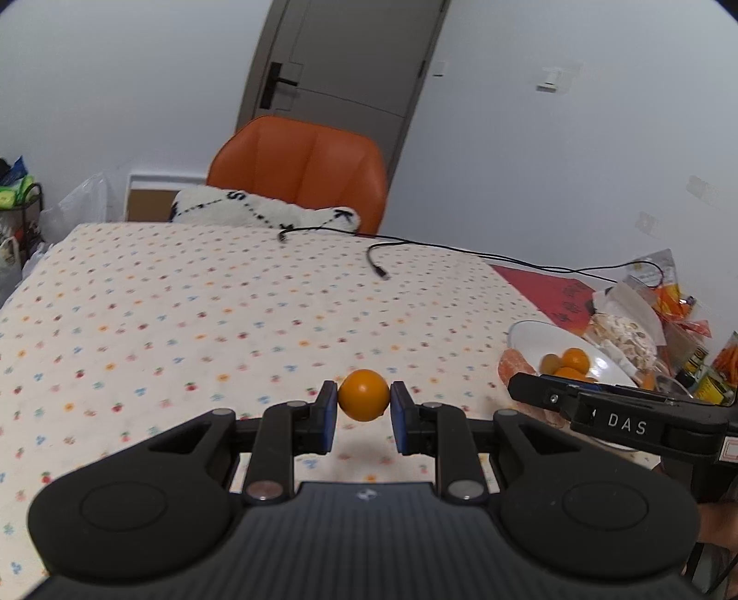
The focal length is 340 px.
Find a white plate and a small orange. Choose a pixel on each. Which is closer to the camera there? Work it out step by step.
White plate: pixel (534, 338), depth ≈ 36.8 cm
Small orange: pixel (362, 392), depth ≈ 14.6 cm
Comparison: 14.6 < 36.8
Closer: small orange
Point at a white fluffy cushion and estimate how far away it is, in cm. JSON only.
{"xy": [201, 205], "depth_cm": 72.1}
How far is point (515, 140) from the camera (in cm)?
108.6
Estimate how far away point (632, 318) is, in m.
0.43
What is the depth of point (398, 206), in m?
1.77
